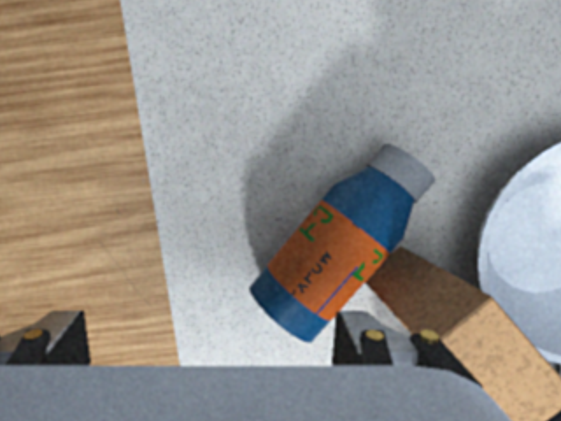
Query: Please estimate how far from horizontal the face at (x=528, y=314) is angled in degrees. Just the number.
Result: 57
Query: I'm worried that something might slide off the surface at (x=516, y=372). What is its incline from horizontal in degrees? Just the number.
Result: 0
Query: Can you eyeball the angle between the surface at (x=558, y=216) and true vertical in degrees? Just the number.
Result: 90
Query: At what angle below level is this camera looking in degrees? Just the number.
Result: 82
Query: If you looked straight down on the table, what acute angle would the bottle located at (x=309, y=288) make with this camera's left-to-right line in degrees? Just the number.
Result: 51
